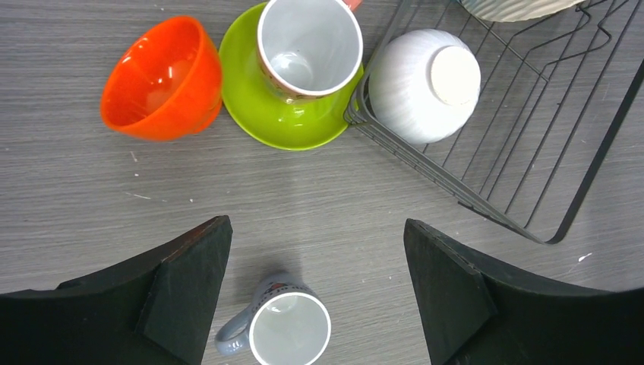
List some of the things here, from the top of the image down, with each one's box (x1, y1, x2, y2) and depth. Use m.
- black wire dish rack: [345, 0, 644, 243], 0.445 m
- white cup: [257, 0, 363, 103], 0.329 m
- green plate: [219, 3, 363, 151], 0.340 m
- orange bowl: [100, 16, 223, 141], 0.299 m
- white bowl: [368, 29, 481, 144], 0.301 m
- gray mug: [215, 272, 331, 365], 0.323 m

